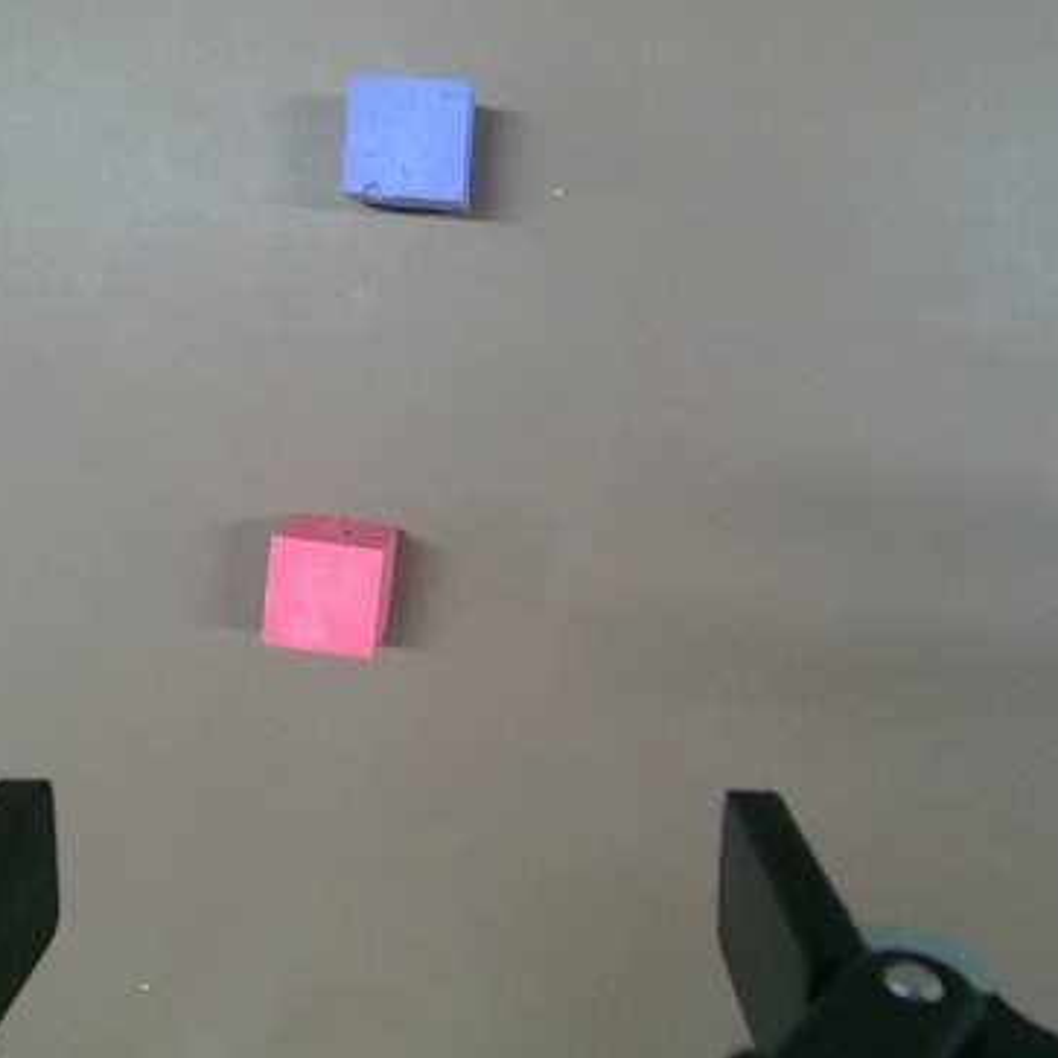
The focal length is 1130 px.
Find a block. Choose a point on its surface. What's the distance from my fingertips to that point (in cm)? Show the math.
Where the fingertips would meet: pixel (389, 853), depth ≈ 16.4 cm
Block: pixel (409, 123), depth ≈ 56.1 cm
Forward = object depth - fingertip depth = 56.1 - 16.4 = 39.7 cm
Right of the fingertips ≈ -1.5 cm
Down from the fingertips ≈ -21.3 cm
Distance = √(forward² + right² + down²) = √(39.7² + (-1.5)² + (-21.3)²) = 45.1 cm
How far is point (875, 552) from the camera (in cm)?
63.1
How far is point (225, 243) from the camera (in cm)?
63.2
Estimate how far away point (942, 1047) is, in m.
0.096
